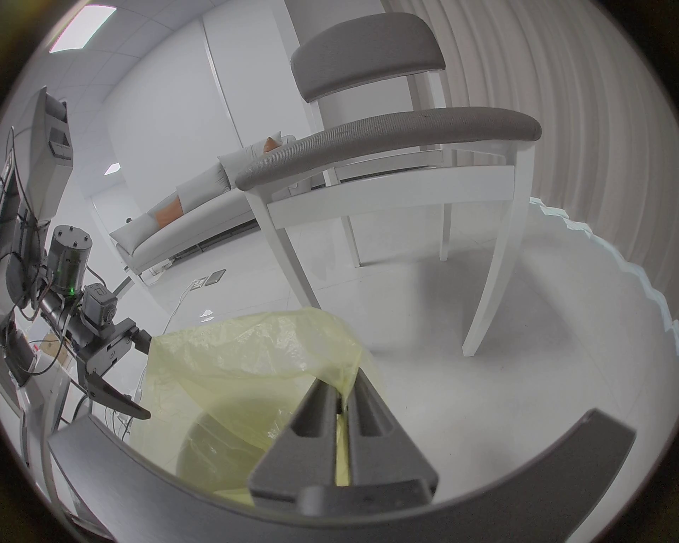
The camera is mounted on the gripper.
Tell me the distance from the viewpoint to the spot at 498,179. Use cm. About 14 cm.
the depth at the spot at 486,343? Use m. The spot at 486,343 sits about 0.35 m away.
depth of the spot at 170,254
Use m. I'd estimate 1.56 m.
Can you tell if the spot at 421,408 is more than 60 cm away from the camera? no
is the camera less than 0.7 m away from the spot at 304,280 yes
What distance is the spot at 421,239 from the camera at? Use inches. 30 in or so.
